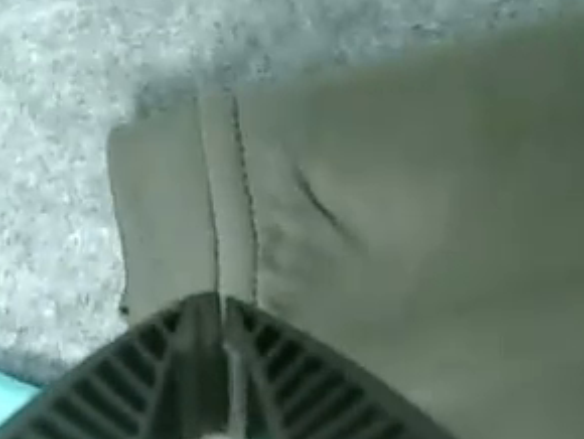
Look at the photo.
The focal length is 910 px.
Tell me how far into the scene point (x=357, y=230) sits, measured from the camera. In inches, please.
~7.1 inches
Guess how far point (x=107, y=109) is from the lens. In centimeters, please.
~18.9 centimeters
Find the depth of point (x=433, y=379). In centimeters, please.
~18.4 centimeters
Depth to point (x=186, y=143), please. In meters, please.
~0.181 meters
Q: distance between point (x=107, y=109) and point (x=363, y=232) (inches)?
~2.3 inches
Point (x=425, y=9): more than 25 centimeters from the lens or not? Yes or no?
no
